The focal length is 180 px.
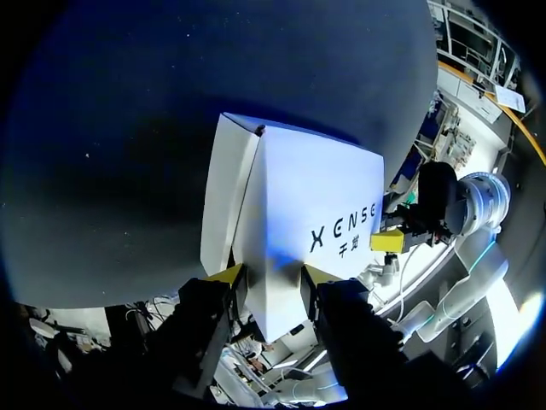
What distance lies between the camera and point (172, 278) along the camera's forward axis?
15.8 centimetres

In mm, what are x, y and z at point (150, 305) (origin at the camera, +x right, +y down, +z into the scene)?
(-795, 673, 805)

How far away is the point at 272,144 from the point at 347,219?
90 mm

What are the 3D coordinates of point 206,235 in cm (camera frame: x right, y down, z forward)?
(-4.9, 2.5, 12.3)

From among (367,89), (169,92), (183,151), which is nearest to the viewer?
(169,92)

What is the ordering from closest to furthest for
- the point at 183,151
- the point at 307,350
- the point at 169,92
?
the point at 169,92, the point at 183,151, the point at 307,350

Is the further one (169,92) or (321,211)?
(321,211)

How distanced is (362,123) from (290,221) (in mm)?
180

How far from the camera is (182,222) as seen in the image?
0.414ft

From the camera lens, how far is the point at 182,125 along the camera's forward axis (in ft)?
0.28

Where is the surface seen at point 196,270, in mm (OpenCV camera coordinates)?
(-86, 77, 175)

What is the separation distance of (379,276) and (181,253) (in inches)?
59.30

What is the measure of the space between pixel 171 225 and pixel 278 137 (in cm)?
10.3

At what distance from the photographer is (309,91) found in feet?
0.39

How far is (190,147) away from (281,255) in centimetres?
8.1

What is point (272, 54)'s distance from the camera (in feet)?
0.28

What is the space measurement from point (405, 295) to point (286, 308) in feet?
17.68

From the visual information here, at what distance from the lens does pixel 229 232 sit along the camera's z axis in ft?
0.33

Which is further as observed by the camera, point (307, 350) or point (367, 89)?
point (307, 350)

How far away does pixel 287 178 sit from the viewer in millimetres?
85

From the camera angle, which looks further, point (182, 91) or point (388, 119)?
point (388, 119)

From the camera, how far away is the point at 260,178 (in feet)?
0.26

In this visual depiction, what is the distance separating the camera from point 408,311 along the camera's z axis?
3155 mm
